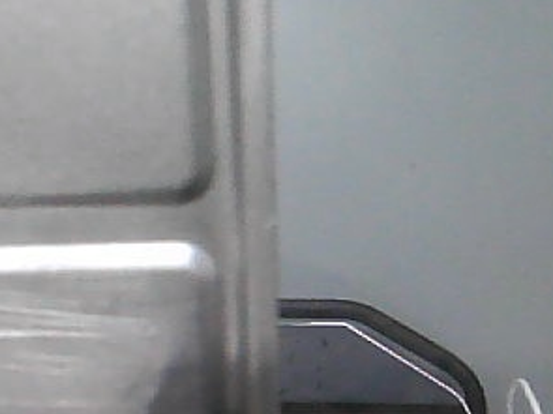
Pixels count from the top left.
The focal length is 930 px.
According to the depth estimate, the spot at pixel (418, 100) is 0.974 metres from the camera.
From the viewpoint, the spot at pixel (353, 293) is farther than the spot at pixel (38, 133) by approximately 0.863 metres.
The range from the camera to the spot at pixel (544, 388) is 0.938 metres.
